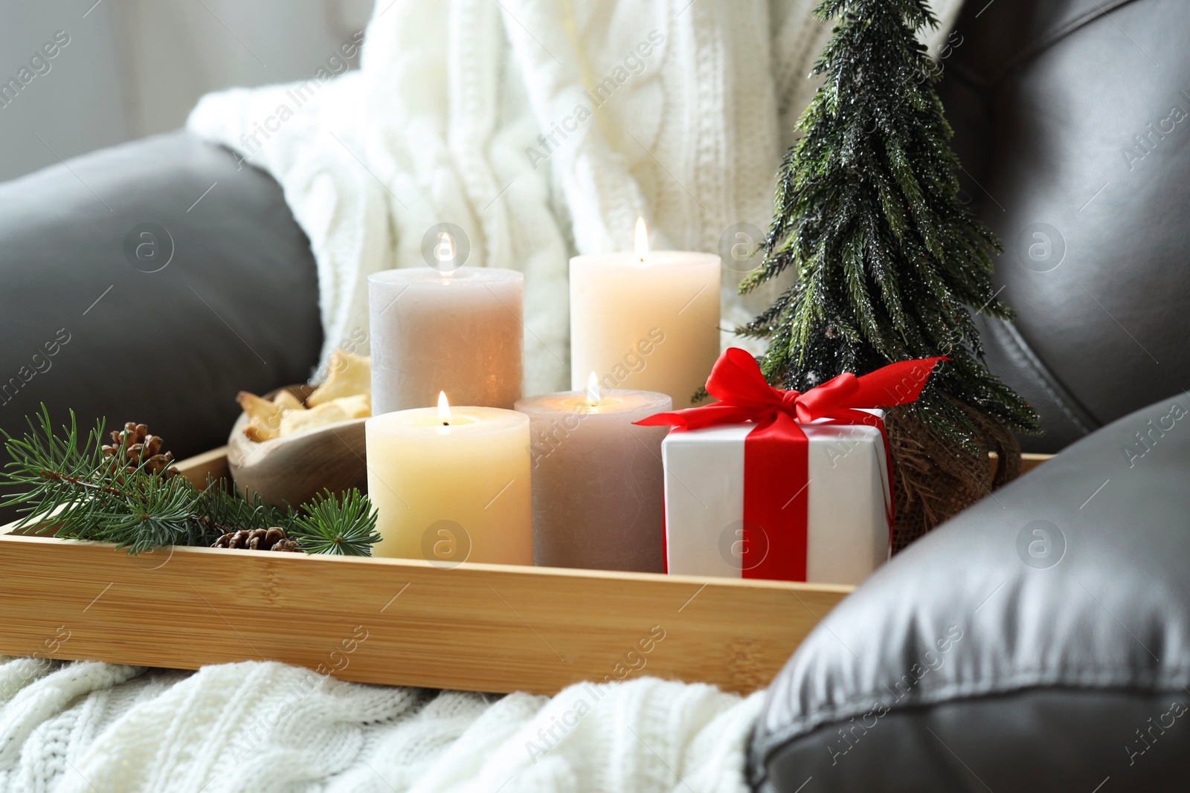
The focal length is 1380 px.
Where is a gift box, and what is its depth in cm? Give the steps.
Position in the image: (783, 475)
Edge pixels: (666, 527), (945, 358)
Size in the image = √((945 - 666)² + (527 - 358)²) = 326 px
Physical size ≈ 14.3 cm
Distance from the camera = focal length × physical size / size in the image = 1380 × 14.3 / 326 = 60.5 cm
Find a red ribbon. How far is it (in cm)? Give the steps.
Position in the image: (790, 445)
Edge pixels: (743, 573), (898, 362)
Size in the image = √((898 - 743)² + (573 - 362)²) = 262 px
Physical size ≈ 11.7 cm
Distance from the camera = focal length × physical size / size in the image = 1380 × 11.7 / 262 = 61.6 cm
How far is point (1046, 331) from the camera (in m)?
0.829
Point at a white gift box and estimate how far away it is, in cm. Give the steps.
Position in the image: (828, 501)
Edge pixels: (666, 501), (890, 503)
Size in the image = √((890 - 666)² + (503 - 501)²) = 224 px
Physical size ≈ 9.8 cm
Distance from the camera = focal length × physical size / size in the image = 1380 × 9.8 / 224 = 60.4 cm
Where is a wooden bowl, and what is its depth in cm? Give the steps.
Position in the image: (299, 459)
Edge pixels: (227, 465), (364, 454)
Size in the image = √((364 - 227)² + (465 - 454)²) = 137 px
Physical size ≈ 7.0 cm
Distance from the camera = focal length × physical size / size in the image = 1380 × 7.0 / 137 = 70.5 cm
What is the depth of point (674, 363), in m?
0.723
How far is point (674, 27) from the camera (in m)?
0.957
